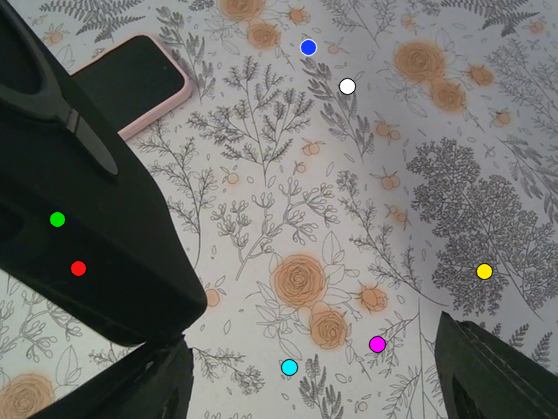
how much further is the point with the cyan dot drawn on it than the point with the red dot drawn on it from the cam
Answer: Close to 194 mm.
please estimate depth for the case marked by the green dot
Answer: It's about 64 mm away.
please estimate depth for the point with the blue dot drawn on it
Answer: Roughly 335 mm.
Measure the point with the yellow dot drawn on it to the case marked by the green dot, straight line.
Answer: Straight line: 286 mm.
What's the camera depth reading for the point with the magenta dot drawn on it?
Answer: About 262 mm from the camera.
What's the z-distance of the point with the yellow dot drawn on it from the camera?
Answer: Close to 271 mm.
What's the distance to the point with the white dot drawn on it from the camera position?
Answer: Estimated at 322 mm.
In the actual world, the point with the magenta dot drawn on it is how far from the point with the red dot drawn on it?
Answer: That's roughly 237 mm.
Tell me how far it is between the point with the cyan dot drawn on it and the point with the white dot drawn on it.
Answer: I get 231 mm.
